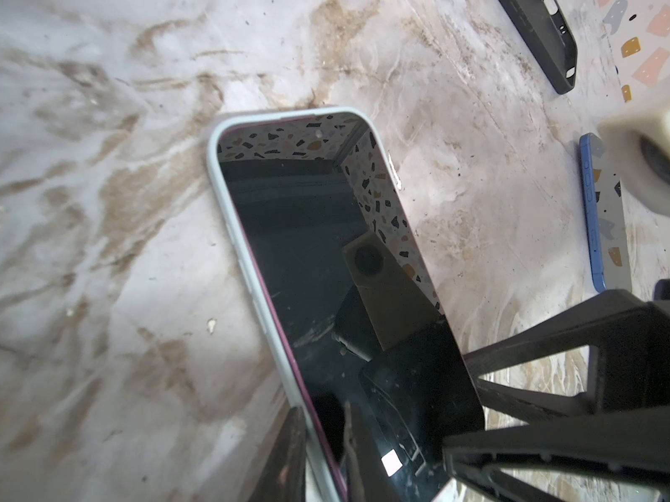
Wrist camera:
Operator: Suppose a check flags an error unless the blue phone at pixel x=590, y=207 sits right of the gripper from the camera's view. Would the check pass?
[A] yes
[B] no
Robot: [A]
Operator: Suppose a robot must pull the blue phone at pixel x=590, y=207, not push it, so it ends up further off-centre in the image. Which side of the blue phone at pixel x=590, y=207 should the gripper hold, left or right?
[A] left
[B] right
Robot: [B]
